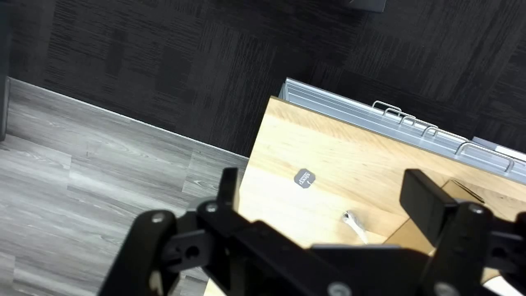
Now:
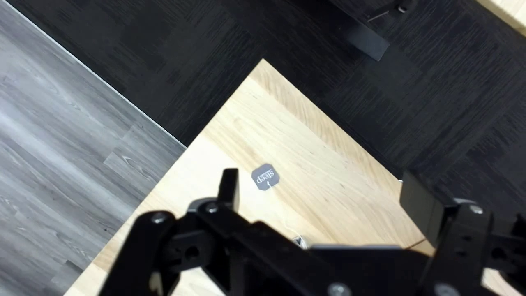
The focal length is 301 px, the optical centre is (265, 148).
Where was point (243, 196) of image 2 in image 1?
[294, 197]
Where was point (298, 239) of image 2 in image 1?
[346, 214]
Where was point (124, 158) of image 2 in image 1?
[196, 182]
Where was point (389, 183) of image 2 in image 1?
[400, 149]
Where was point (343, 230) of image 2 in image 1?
[378, 196]
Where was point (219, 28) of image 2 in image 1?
[228, 44]
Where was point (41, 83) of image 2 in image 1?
[113, 147]
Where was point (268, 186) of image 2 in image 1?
[309, 183]
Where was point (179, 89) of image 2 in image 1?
[217, 110]
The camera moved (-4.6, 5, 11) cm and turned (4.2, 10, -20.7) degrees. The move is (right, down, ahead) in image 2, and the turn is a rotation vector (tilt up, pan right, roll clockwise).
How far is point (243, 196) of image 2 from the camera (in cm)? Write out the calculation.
Match in image 1: (294, 197)
Lens distortion: small
Without the rotation = (294, 197) rotated by (-4.2, -10, 20.7) degrees = (219, 218)
Shift in x = 219 - 243 = -24 px
Pixels from centre = 219 - 265 = -46 px
Depth = (focal length × move right - pixels from centre × move ahead) / shift = (301 × (-4.6) - (-46) × 11) / (-24) = (-1384.6 - (-506)) / (-24) = -878.6 / (-24) = 36.6 cm
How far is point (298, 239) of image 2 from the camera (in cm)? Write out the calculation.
Match in image 1: (346, 214)
Lens distortion: small
Without the rotation = (346, 214) rotated by (-4.2, -10, 20.7) degrees = (262, 250)
Shift in x = 262 - 298 = -36 px
Pixels from centre = 262 - 265 = -3 px
Depth = (focal length × move right - pixels from centre × move ahead) / shift = (301 × (-4.6) - (-3) × 11) / (-36) = (-1384.6 - (-33)) / (-36) = -1351.6 / (-36) = 37.5 cm
